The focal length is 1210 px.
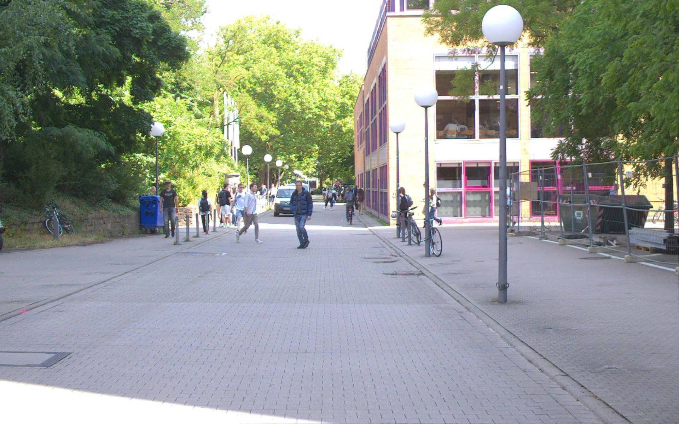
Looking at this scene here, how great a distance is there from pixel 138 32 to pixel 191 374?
1086 inches

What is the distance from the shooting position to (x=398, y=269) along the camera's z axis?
78.1ft

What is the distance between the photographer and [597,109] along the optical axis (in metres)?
26.2

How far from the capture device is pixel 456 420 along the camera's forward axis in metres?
8.11

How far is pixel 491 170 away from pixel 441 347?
5153cm

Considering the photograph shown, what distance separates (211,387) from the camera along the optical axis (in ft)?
30.8

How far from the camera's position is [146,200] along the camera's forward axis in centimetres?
4326

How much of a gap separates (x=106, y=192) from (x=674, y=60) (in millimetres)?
22396

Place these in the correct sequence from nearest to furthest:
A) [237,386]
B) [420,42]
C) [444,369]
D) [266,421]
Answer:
[266,421]
[237,386]
[444,369]
[420,42]

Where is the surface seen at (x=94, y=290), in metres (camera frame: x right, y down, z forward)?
(-3.61, 1.22, 18.02)

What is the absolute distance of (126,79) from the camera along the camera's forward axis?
138ft

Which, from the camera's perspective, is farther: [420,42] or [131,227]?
[420,42]

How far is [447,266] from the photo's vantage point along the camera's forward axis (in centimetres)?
2408

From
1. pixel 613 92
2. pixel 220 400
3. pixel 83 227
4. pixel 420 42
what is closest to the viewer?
pixel 220 400

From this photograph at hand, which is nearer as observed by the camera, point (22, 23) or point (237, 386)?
point (237, 386)

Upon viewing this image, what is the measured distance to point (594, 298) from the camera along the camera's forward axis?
1645cm

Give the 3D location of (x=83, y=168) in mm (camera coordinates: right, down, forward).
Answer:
(-8089, -1251, 38609)

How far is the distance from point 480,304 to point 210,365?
6411 millimetres

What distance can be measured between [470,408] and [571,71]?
23978 millimetres

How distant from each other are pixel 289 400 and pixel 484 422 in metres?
1.51

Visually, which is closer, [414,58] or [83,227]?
[83,227]

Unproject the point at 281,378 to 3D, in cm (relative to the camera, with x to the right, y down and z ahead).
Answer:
(-46, 139, 992)

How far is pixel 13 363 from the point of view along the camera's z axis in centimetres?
1046
